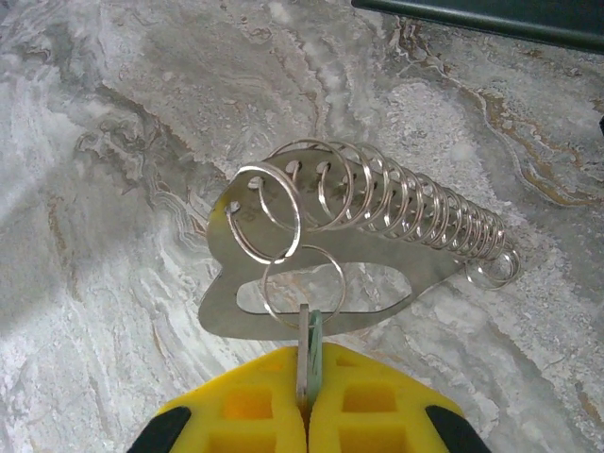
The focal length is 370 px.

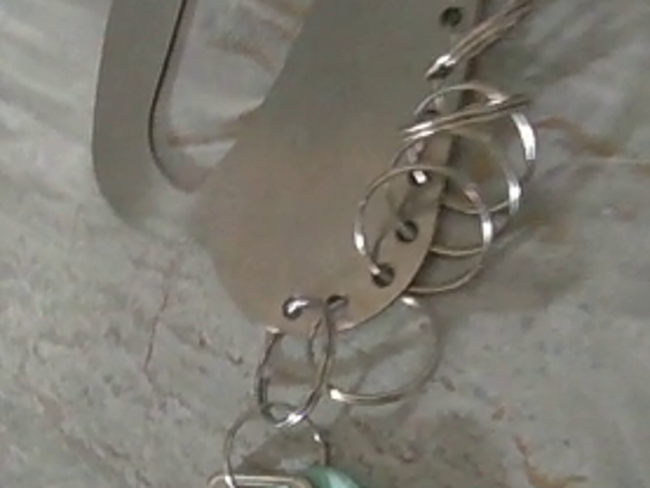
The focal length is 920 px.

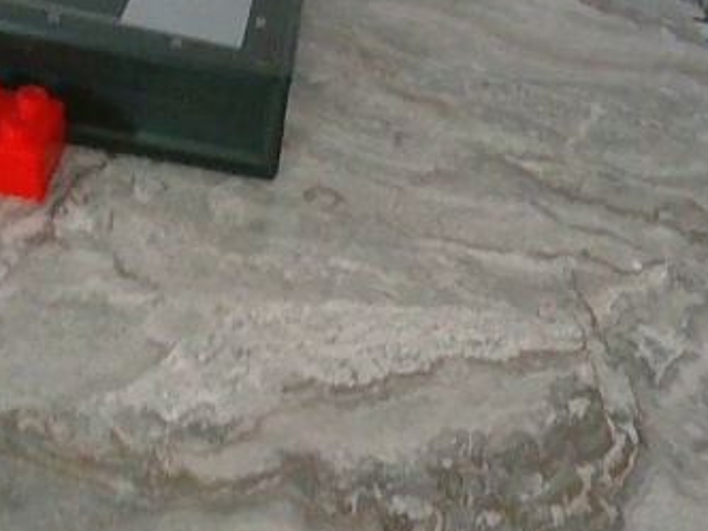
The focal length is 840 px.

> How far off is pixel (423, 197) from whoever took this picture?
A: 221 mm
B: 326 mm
B
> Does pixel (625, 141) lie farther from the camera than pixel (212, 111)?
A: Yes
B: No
A
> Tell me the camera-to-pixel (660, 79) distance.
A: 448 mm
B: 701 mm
A
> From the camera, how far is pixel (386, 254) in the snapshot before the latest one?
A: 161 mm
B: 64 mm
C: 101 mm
A
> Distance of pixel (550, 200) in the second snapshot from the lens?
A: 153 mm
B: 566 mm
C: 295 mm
A
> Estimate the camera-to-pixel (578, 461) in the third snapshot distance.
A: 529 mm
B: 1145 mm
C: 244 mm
C
